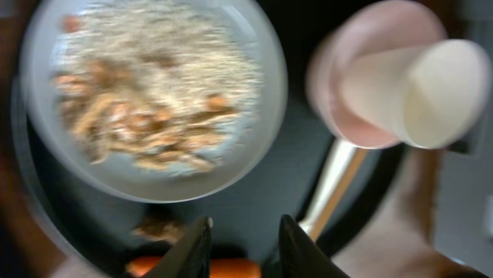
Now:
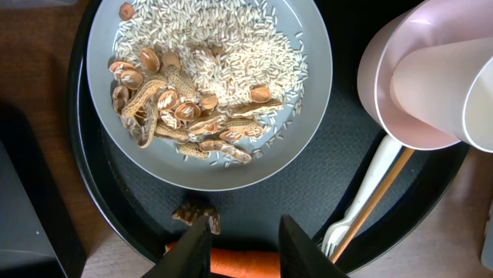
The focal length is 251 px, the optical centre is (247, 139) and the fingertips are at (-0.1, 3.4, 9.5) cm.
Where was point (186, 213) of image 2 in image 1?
[149, 227]
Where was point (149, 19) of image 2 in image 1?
[98, 32]
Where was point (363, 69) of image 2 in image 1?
[314, 74]
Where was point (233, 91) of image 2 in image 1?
[189, 101]
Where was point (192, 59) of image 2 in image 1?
[145, 71]
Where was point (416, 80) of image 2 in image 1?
[360, 83]
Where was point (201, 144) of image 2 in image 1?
[159, 155]
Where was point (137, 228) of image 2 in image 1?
[96, 248]
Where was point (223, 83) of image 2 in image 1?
[179, 93]
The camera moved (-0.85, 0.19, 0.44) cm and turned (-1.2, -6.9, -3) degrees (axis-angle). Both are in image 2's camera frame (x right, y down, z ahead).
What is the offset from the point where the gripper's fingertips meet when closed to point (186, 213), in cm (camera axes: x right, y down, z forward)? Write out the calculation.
Same point in image 1: (149, 227)
Lens distortion: small
Without the rotation = (149, 227) rotated by (1.2, 6.9, 3) degrees = (179, 214)
Shift in x = 179 - 186 = -7 px, too small to triangulate
Estimated depth ≈ 22.4 cm
Right of the camera = (x - centre x) · depth / focal length = (186 - 247) · 22.4 / 251 = -5.4 cm
Down from the camera = (y - centre y) · depth / focal length = (213 - 139) · 22.4 / 251 = 6.6 cm
From the fingertips = (right, down, depth) - fingertips = (-5.4, 6.6, 22.4) - (-0.1, 3.4, 9.5) = (-5.3, 3.2, 12.9) cm
Would the fingertips close on that exact spot? no
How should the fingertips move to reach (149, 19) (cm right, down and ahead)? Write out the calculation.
Same point in image 1: (98, 32)
Lens distortion: small
Without the rotation = (98, 32) rotated by (1.2, 6.9, 3) degrees = (141, 26)
Shift in x = 141 - 149 = -8 px, too small to triangulate
Estimated depth ≈ 18.4 cm
Right of the camera = (x - centre x) · depth / focal length = (149 - 247) · 18.4 / 251 = -7.2 cm
Down from the camera = (y - centre y) · depth / focal length = (19 - 139) · 18.4 / 251 = -8.8 cm
From the fingertips = (right, down, depth) - fingertips = (-7.2, -8.8, 18.4) - (-0.1, 3.4, 9.5) = (-7.1, -12.2, 8.9) cm
Would the fingertips close on that exact spot? no
